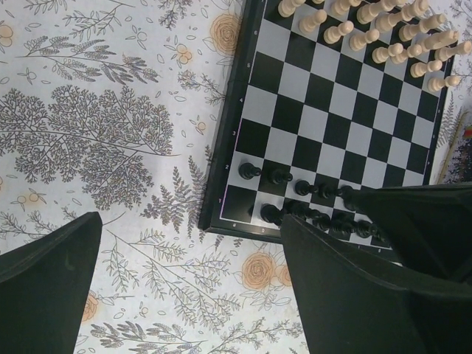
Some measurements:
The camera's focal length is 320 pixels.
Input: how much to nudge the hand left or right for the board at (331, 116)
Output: 0.141 m to the right
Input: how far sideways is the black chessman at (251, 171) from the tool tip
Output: 0.051 m to the right
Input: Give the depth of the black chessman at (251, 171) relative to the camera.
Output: 0.289 m
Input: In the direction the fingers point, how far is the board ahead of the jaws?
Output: 0.180 m
